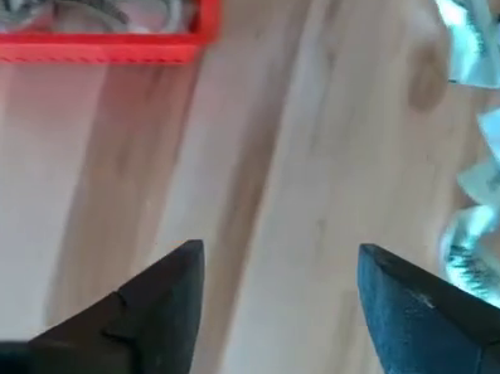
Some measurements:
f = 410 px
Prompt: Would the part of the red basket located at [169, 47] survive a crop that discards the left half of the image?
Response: No.

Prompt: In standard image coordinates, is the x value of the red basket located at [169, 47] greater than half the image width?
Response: No.

